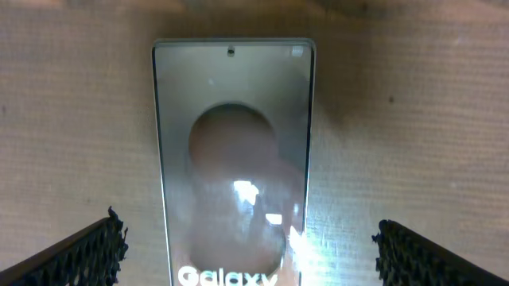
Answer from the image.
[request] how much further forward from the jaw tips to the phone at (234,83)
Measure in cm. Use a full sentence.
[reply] The along-axis distance from the fingertips to the phone at (234,83) works out to 5.2 centimeters.
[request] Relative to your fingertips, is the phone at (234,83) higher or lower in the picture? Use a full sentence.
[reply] In the picture, the phone at (234,83) appears higher than the fingertips.
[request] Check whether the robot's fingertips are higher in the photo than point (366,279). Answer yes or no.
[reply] Yes.
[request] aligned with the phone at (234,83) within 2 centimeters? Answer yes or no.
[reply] no
